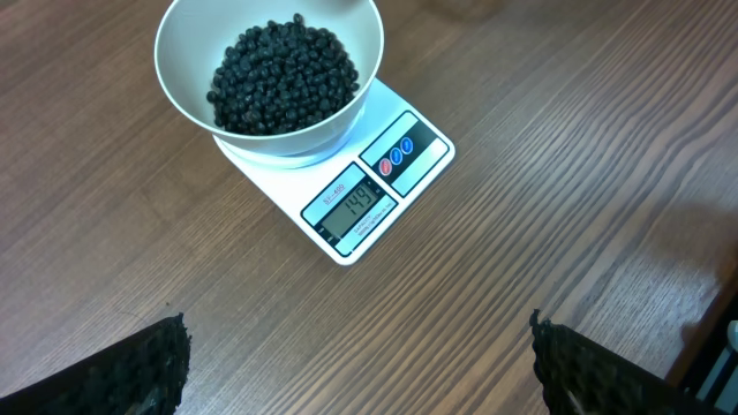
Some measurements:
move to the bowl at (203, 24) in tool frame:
0.137 m left, 0.073 m up, 0.270 m forward
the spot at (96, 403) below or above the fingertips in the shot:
below
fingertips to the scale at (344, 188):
0.236 m
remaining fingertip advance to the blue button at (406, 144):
0.260 m
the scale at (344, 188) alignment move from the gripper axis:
0.022 m left, 0.055 m down
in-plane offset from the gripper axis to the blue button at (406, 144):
0.033 m right, 0.026 m down
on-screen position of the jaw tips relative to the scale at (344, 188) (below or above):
below
